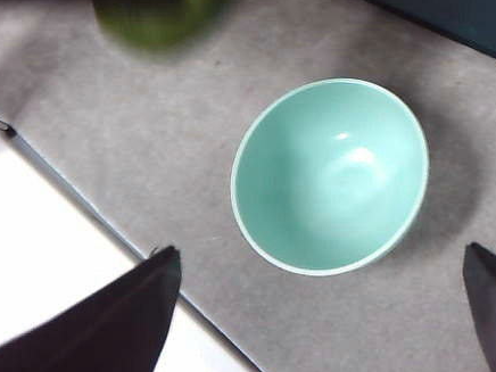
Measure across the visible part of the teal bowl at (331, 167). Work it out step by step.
Real span ≈ 11.7 cm
Edge pixels: (232, 176), (427, 176)
Span in the image = 427 - 232 = 195 px
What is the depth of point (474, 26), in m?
0.360
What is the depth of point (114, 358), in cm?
9.1
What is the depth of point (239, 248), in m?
0.361
